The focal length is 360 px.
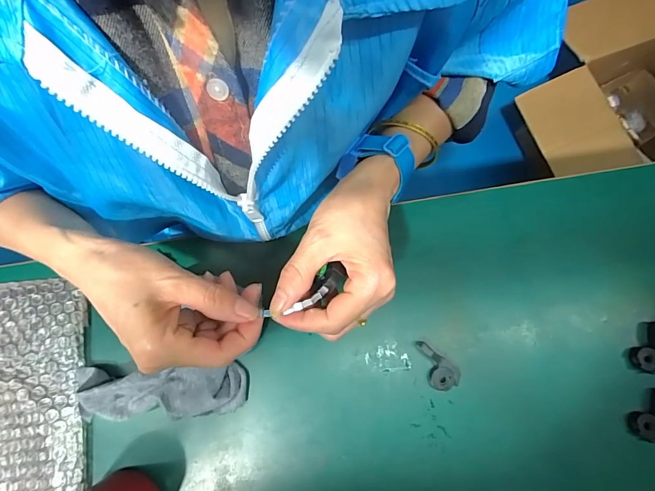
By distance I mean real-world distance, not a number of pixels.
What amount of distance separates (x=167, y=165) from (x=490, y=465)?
1.110 ft

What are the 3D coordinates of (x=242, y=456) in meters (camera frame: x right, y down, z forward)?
(-0.073, 0.183, 0.307)

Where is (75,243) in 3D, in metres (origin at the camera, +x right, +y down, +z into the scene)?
(-0.148, -0.001, 0.210)

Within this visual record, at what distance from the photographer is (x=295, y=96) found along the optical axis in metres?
0.171

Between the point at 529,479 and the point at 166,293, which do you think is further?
the point at 529,479

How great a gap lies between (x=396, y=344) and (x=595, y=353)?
7.00 inches

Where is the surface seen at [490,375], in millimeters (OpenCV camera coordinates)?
(144, 115, 321)

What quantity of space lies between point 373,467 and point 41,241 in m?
0.299

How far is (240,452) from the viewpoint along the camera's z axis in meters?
0.307

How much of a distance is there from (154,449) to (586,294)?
42.0cm

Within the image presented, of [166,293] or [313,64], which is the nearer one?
[313,64]

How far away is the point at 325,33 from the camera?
16.3cm

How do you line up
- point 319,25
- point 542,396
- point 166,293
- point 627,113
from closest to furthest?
point 319,25
point 166,293
point 542,396
point 627,113

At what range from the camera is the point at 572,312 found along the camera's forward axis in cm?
33.7

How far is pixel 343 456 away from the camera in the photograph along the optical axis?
0.307 meters

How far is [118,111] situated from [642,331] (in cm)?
44.0

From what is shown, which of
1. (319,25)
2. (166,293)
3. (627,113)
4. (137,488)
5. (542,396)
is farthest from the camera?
(627,113)

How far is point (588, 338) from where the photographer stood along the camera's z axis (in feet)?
1.091

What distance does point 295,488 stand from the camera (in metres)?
0.300

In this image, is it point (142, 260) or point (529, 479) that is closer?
point (142, 260)

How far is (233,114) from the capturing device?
208mm

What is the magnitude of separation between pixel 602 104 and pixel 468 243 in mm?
843

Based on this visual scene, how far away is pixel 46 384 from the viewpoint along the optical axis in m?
0.305
